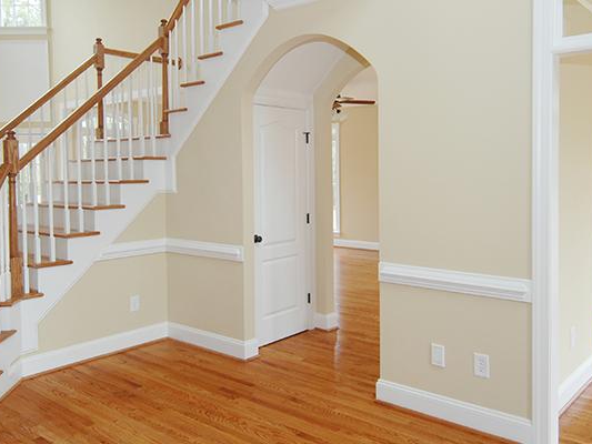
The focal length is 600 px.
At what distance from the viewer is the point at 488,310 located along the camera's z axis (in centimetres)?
336

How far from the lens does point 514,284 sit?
3235 millimetres

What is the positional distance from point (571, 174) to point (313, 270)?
244cm

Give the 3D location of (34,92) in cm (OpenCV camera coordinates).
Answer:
(-358, -178, 835)

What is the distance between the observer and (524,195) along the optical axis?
126 inches

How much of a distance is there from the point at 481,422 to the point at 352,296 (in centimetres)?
371

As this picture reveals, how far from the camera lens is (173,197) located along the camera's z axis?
5258mm

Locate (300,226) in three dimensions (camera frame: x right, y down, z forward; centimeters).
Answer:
(4, 4, 541)

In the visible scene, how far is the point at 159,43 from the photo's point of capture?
17.0ft

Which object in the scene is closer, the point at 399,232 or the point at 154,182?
the point at 399,232

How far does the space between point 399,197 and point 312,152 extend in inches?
74.0

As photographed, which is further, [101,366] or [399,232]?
[101,366]

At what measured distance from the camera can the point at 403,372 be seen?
3.76 metres

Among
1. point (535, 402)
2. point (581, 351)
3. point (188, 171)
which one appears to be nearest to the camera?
point (535, 402)

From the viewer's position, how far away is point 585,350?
4181 millimetres

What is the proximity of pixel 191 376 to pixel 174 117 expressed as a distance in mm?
2186

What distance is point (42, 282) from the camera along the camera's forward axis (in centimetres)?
445

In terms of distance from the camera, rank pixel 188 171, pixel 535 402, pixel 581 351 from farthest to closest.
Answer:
pixel 188 171
pixel 581 351
pixel 535 402

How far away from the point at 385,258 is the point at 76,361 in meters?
2.56

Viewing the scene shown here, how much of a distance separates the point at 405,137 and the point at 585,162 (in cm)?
134

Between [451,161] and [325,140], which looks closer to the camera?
[451,161]

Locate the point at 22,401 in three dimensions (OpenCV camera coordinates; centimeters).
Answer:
(-178, 117, 395)

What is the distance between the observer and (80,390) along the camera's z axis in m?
4.14
